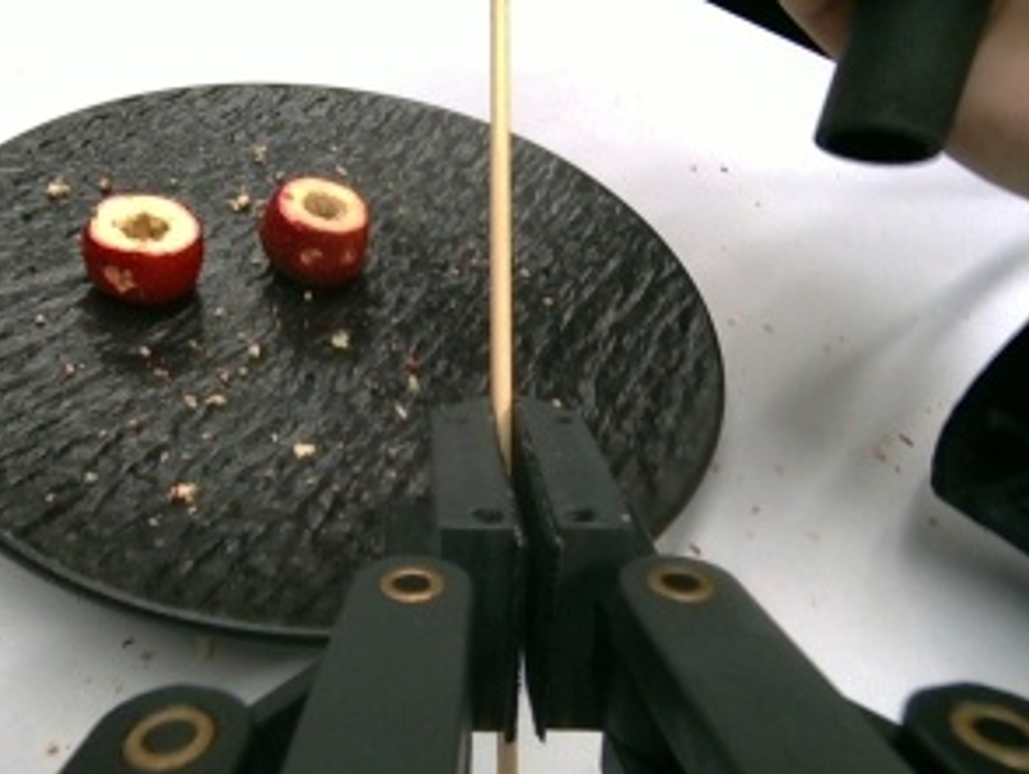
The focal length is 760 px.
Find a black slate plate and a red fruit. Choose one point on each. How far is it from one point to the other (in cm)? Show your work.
Black slate plate: pixel (50, 387), depth: about 16.8 cm
Red fruit: pixel (141, 232), depth: about 19.8 cm
Gap across the image: about 4.3 cm
Depth gap = 19.8 - 16.8 = 3.0 cm
Distance = sqrt(gap across the image^2 + depth gap^2) = sqrt(4.3^2 + 3.0^2) = 5.2 cm
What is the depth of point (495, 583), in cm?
7.7
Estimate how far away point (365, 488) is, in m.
0.167
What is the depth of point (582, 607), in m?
0.074
